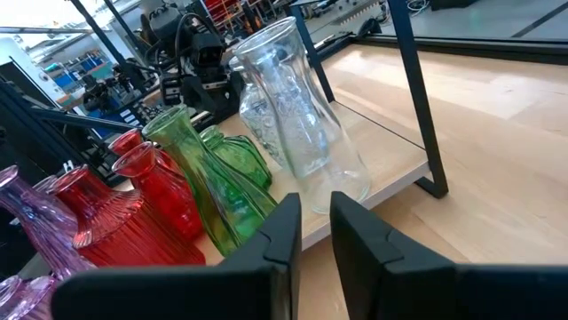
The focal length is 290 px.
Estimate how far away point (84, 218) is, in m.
0.202
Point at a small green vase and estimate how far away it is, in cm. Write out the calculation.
Pixel: (235, 149)
Edges: (207, 129), (271, 174)
Size in pixels = √((271 - 207)² + (174 - 129)²) = 78 px
True size ≈ 8.1 cm
Distance = focal length × true size / size in pixels = 290 × 8.1 / 78 = 30.1 cm
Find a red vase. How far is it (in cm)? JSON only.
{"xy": [125, 236], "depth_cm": 20.7}
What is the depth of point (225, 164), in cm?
21.7
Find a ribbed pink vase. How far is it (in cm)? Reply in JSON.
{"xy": [42, 214], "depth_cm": 21.5}
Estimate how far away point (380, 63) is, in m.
0.531
